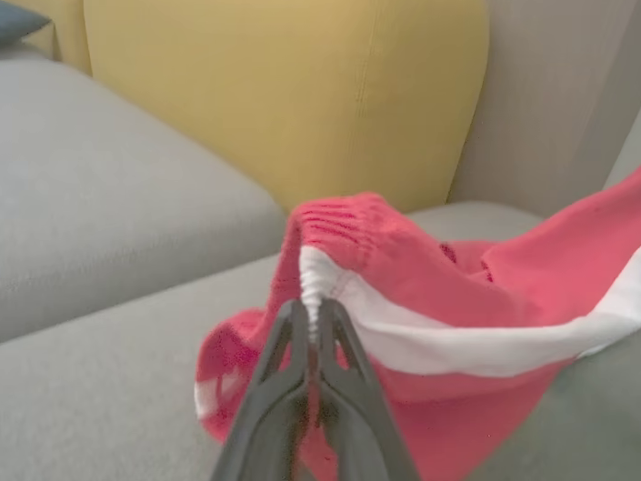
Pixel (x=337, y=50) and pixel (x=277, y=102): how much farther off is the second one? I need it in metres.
0.107
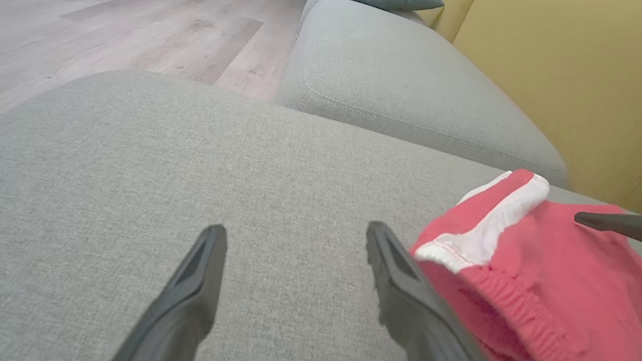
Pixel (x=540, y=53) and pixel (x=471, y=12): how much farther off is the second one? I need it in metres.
0.506
